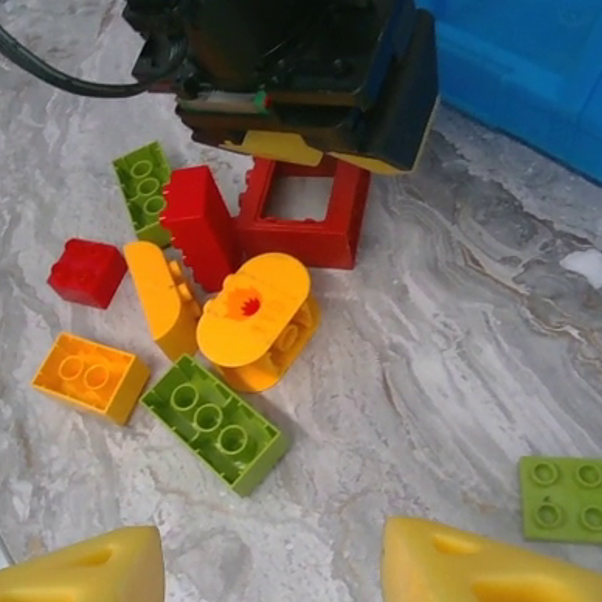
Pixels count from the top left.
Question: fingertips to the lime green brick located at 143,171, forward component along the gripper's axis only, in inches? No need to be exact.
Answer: around 12 inches

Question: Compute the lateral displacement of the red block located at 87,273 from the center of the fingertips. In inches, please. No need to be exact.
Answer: left by 4 inches

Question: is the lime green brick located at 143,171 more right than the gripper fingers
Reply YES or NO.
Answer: NO

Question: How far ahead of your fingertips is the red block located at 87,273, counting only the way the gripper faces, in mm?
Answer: around 238 millimetres

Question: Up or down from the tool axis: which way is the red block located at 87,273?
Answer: down

